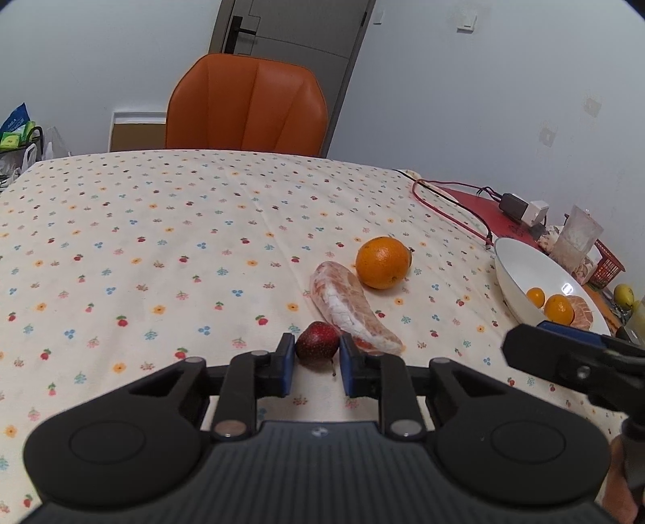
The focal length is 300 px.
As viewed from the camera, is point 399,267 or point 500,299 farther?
point 500,299

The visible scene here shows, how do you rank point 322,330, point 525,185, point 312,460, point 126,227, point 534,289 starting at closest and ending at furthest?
point 312,460, point 322,330, point 126,227, point 534,289, point 525,185

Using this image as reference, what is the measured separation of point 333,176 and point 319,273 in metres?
0.271

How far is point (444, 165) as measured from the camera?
111.0 centimetres

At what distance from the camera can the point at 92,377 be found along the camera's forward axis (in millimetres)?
118

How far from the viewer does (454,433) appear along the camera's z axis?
0.054 m

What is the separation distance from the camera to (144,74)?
118.1cm

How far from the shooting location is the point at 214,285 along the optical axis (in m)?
0.199

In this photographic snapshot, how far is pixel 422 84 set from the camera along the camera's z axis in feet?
3.721

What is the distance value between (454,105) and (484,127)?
0.619 feet

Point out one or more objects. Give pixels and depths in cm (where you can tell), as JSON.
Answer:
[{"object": "small red fruit", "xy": [317, 346], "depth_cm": 14.7}, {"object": "orange", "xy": [382, 263], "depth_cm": 22.4}, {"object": "flowered tablecloth", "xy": [161, 226], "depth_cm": 23.4}, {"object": "peeled pomelo wedge", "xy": [351, 308], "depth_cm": 18.7}, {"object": "white bowl", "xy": [512, 266]}]

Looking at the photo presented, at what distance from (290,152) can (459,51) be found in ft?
2.882

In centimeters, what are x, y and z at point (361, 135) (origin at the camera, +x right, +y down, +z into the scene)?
(24.5, -77.4, 160.6)

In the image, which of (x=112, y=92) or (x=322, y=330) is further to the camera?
(x=112, y=92)

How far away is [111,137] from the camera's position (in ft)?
4.056

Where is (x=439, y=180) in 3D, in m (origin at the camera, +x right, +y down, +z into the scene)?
(0.499, -0.371, 1.141)

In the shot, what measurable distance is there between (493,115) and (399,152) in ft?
1.791

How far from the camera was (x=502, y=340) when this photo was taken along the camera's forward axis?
23.1 centimetres
